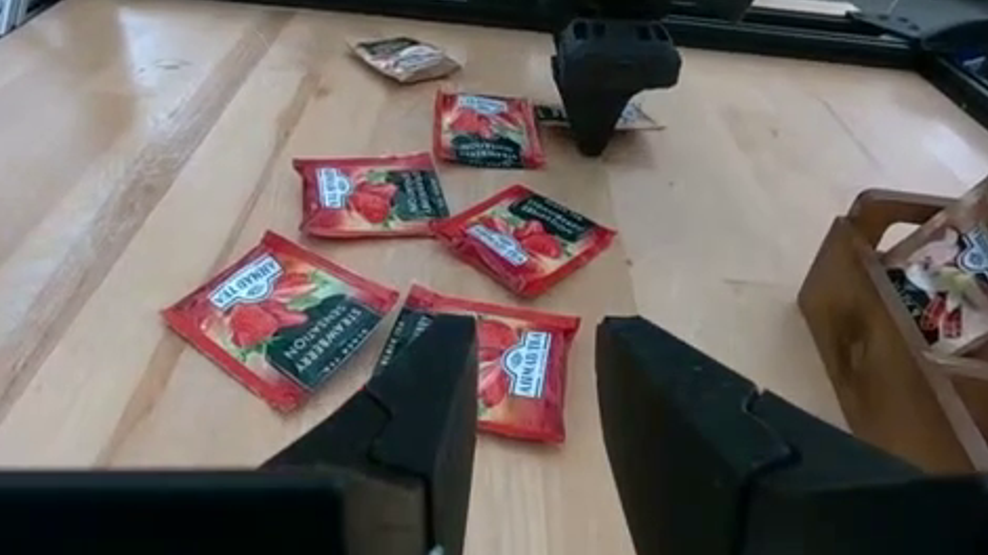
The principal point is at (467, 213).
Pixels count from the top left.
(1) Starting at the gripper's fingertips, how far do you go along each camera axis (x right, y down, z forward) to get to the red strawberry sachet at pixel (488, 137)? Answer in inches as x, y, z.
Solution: (0.0, -2.5, 11.8)
